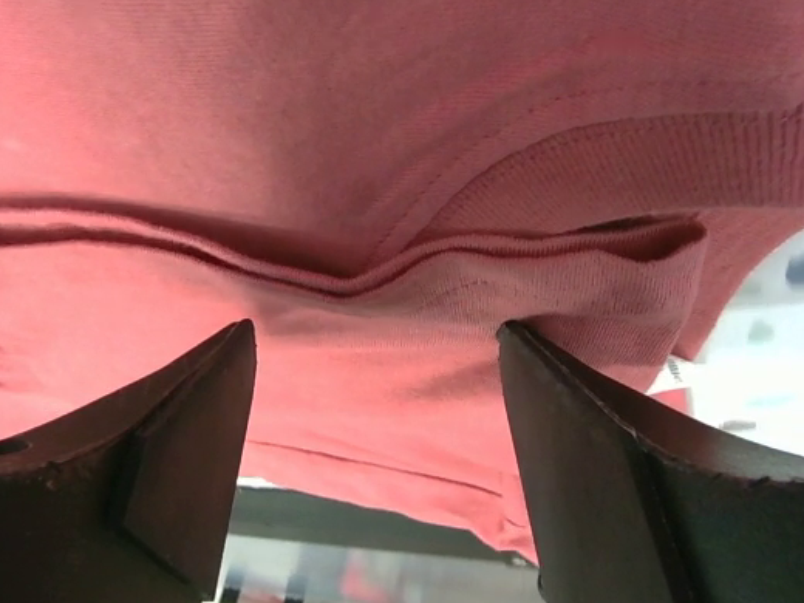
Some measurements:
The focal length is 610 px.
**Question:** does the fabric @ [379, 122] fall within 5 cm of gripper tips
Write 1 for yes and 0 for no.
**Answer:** 0

